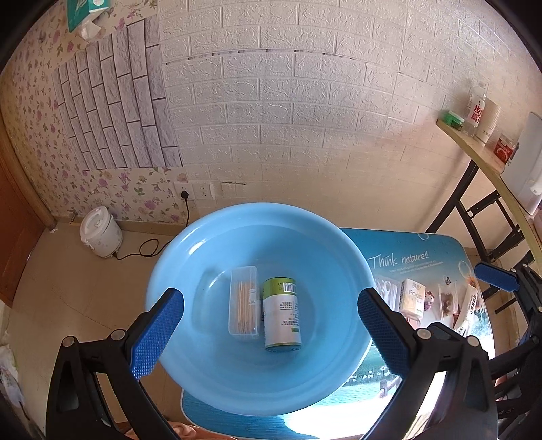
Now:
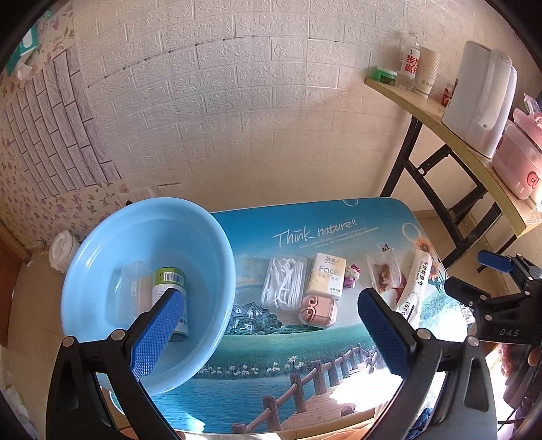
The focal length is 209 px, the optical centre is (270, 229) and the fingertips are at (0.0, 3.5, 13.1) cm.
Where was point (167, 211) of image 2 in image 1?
[287, 220]
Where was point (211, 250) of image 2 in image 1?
[340, 267]
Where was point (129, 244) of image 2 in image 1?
[232, 245]
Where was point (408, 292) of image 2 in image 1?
[463, 319]
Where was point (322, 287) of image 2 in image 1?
[411, 308]
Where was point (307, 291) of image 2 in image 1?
[400, 310]
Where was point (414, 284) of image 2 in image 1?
[467, 312]
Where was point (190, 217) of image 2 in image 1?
[317, 230]
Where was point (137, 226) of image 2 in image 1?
[247, 228]
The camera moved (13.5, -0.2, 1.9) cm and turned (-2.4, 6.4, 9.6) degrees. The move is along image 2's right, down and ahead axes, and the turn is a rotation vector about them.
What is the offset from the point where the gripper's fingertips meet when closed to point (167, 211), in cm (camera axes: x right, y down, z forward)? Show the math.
Match in image 1: (287, 220)
Lens distortion: too large to triangulate
Estimated depth ≈ 26.6 cm
Right of the camera ≈ -14.4 cm
Down from the camera ≈ -2.4 cm
Offset = (right, down, depth) - fingertips = (-14.4, -2.4, 26.6) - (0.0, 3.5, 13.1) = (-14.4, -5.9, 13.5) cm
Between the fingers? no
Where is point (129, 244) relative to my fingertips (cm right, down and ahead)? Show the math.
Match in image 1: (232, 245)
Lens distortion: too large to triangulate
Estimated depth ≈ 27.1 cm
Right of the camera ≈ -21.8 cm
Down from the camera ≈ 2.4 cm
Offset = (right, down, depth) - fingertips = (-21.8, 2.4, 27.1) - (0.0, 3.5, 13.1) = (-21.8, -1.1, 14.0) cm
Between the fingers? no
